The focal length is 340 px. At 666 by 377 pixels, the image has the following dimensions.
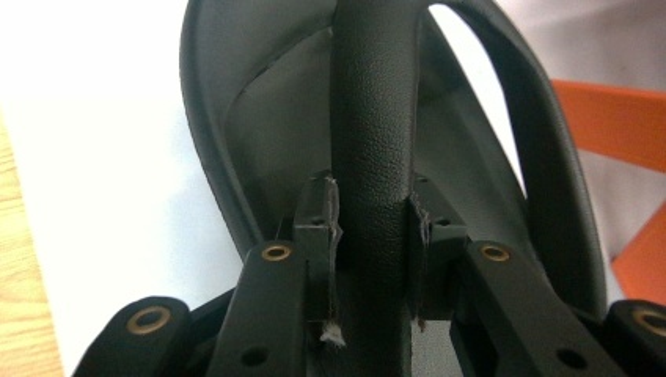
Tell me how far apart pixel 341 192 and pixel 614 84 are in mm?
213

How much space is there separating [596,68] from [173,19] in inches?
9.82

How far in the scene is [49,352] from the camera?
160 mm

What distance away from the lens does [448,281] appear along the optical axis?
0.079m

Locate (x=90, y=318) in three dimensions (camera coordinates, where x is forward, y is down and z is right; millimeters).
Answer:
(150, 57, -108)

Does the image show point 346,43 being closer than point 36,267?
Yes

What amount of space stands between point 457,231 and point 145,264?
143 mm

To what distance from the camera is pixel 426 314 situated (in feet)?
0.264

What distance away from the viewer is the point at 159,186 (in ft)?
0.543

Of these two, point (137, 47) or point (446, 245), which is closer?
point (446, 245)

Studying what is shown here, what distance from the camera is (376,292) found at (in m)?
0.089

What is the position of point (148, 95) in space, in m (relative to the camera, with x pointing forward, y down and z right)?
(0.175, -0.048, -0.095)

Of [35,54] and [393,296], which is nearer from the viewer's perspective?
[393,296]

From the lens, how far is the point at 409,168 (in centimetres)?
9.0

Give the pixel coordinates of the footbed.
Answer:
(259, 118)

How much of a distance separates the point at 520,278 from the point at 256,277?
1.99 inches

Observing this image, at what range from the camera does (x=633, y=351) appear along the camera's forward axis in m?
0.057

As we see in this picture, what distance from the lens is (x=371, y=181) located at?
8.9 centimetres
